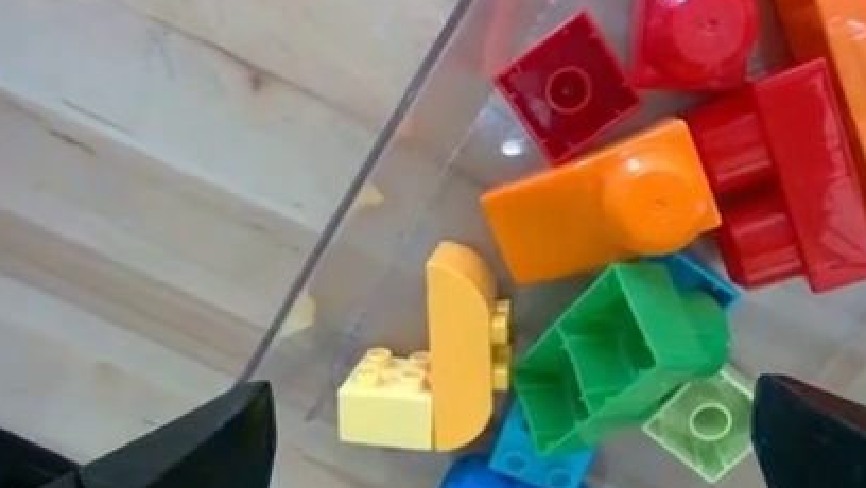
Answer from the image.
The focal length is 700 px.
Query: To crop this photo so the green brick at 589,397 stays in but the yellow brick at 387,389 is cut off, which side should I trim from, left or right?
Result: left
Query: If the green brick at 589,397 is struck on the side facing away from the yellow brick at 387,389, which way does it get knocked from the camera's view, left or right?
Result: left
